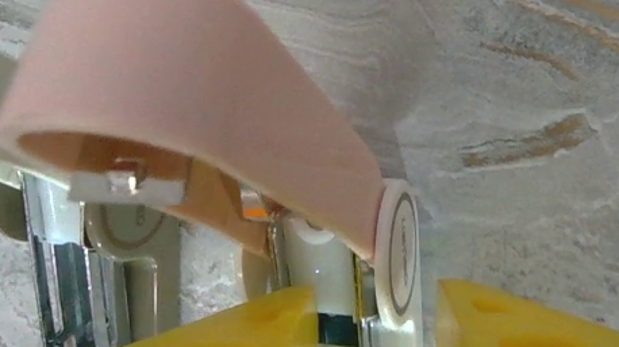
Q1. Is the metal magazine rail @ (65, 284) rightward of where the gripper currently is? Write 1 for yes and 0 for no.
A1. 0

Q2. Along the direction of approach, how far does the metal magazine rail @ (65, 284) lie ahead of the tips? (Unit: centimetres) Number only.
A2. 1.4

